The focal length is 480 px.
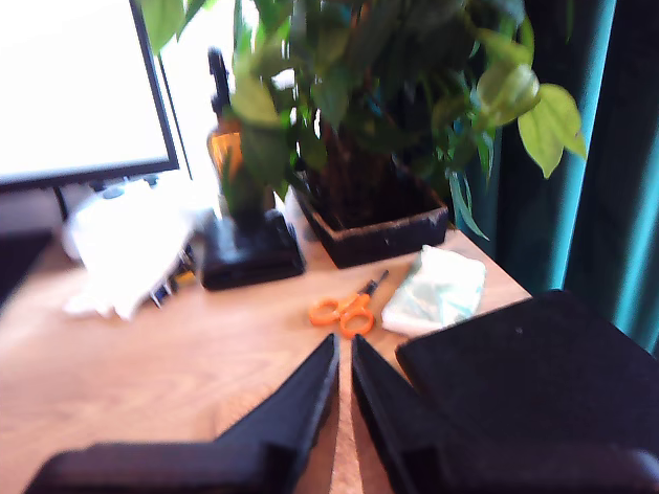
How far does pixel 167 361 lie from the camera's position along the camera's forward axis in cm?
37.0

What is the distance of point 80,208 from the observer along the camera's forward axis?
0.518m

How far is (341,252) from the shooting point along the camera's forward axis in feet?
1.465

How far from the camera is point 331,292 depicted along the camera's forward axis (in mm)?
431

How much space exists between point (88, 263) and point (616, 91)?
640 mm

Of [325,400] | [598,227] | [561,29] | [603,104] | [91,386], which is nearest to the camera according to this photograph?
[325,400]

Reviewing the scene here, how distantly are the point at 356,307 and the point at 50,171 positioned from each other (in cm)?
27.7

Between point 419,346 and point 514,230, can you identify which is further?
point 514,230

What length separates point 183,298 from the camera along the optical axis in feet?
1.446

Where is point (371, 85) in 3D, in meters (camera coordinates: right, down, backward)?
(0.037, -0.142, -0.417)

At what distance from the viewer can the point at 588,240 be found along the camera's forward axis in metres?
0.714

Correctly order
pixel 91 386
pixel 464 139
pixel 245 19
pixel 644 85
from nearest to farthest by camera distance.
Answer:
pixel 91 386, pixel 464 139, pixel 245 19, pixel 644 85

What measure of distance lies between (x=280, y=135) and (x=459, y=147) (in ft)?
0.511

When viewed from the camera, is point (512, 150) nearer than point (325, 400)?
No

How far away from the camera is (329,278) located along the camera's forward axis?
450mm

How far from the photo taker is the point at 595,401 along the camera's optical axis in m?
0.274

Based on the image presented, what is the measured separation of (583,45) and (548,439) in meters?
0.434

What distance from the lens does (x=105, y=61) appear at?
0.371 metres

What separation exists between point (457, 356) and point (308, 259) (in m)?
0.207

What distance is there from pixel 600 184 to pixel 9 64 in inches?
27.17

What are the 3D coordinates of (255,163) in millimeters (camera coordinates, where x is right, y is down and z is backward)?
(-65, -73, -416)

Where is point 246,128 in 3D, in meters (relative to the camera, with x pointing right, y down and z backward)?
(-0.070, -0.101, -0.405)

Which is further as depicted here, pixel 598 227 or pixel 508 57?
pixel 598 227
